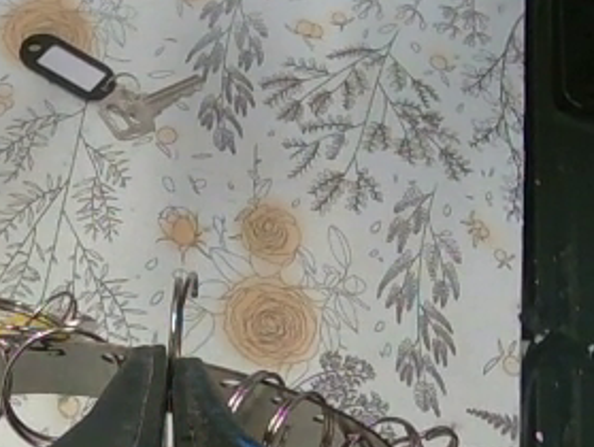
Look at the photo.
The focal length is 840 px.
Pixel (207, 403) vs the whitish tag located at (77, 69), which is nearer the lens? Pixel (207, 403).
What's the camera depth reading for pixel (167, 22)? 0.407 m.
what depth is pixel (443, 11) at 0.457 m.
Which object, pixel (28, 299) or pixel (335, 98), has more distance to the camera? Pixel (335, 98).
